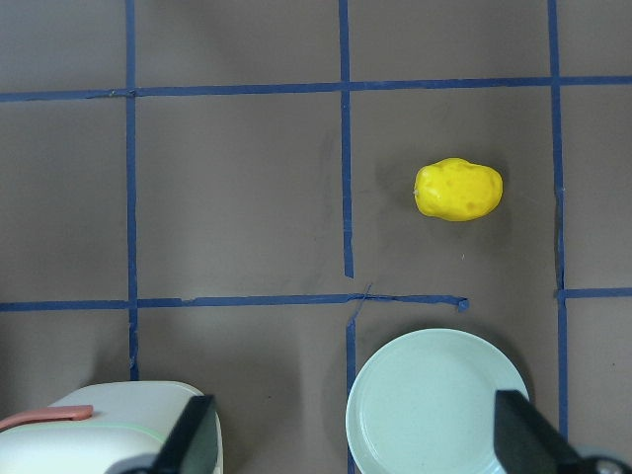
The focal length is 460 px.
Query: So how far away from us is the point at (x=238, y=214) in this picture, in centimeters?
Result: Depth: 52.0 centimeters.
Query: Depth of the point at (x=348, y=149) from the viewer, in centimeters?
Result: It's 52.0 centimeters away.
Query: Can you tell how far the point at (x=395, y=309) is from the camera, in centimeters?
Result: 51.8 centimeters, roughly.
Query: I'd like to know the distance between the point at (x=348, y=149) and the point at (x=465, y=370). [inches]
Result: roughly 11.0 inches
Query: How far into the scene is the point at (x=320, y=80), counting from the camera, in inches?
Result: Estimated at 20.5 inches.
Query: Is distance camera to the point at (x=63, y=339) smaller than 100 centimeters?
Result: yes
